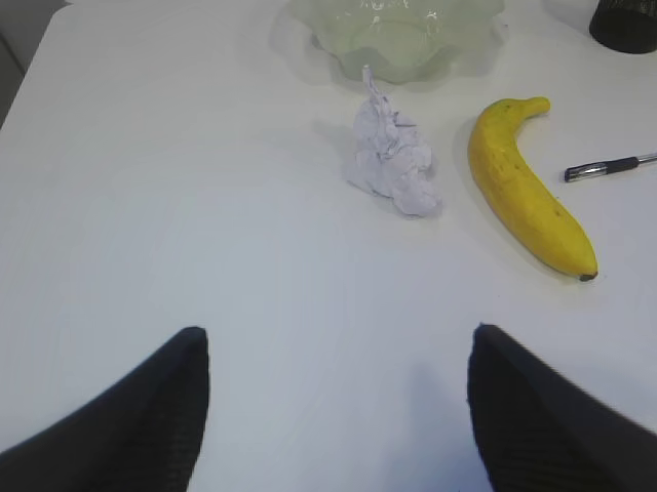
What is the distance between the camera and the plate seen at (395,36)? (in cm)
~57.3cm
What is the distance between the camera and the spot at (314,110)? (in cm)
~50.7cm
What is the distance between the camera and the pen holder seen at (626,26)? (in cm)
~53.3cm
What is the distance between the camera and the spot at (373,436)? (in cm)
~31.8cm
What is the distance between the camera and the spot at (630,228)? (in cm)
~40.9cm
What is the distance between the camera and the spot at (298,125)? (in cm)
~49.4cm
